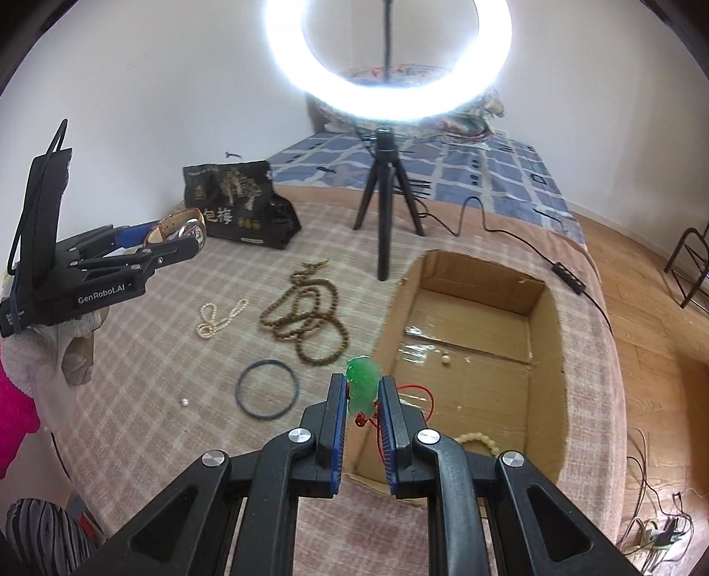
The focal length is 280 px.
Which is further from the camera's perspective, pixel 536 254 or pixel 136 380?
pixel 536 254

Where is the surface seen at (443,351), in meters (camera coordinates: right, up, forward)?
(0.096, -0.068, 0.287)

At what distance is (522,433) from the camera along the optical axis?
20.9 centimetres

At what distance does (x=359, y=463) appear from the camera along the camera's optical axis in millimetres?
208

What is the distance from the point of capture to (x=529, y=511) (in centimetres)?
3.7

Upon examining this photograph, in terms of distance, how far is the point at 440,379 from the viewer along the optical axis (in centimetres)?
26.4

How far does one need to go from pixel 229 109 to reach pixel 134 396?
814 millimetres

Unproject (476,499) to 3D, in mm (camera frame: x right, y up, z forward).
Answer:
(27, -47, 45)

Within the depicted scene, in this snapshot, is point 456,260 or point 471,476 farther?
point 456,260

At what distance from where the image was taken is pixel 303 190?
606 mm

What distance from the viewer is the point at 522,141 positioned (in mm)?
1178

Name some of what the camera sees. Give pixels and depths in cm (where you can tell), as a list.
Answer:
- loose pearl (445, 360): 27.8 cm
- green jade pendant (364, 387): 11.3 cm
- brown bead necklace (306, 311)
- dark bangle (266, 395)
- open cardboard box (474, 320): 31.4 cm
- black tripod (386, 175): 34.3 cm

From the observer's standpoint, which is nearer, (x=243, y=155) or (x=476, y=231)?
(x=476, y=231)

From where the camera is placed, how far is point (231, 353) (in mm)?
305

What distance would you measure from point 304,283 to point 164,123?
598mm

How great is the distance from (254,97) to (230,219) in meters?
0.612

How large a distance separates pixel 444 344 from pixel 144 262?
0.955ft

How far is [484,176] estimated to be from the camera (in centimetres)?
71.3
